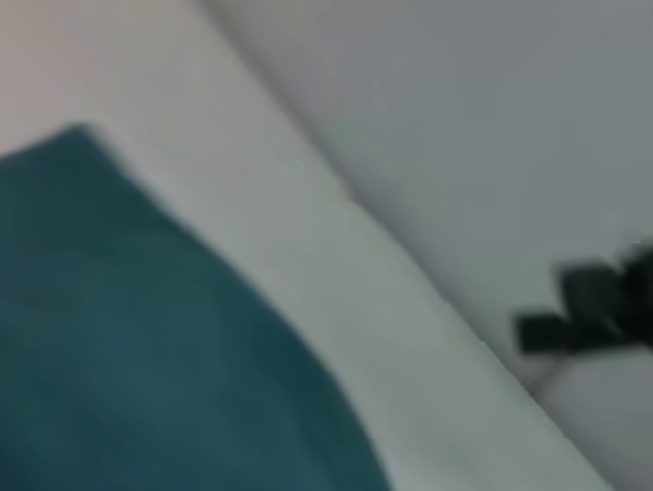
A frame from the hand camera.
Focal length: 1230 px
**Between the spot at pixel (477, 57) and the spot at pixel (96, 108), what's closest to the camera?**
spot at pixel (96, 108)

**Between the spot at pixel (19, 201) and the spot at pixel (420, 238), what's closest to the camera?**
spot at pixel (19, 201)

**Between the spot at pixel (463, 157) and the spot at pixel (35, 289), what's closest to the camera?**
spot at pixel (35, 289)

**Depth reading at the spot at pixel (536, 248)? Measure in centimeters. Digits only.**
83.0

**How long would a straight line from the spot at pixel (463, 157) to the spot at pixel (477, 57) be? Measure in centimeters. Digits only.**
6.8

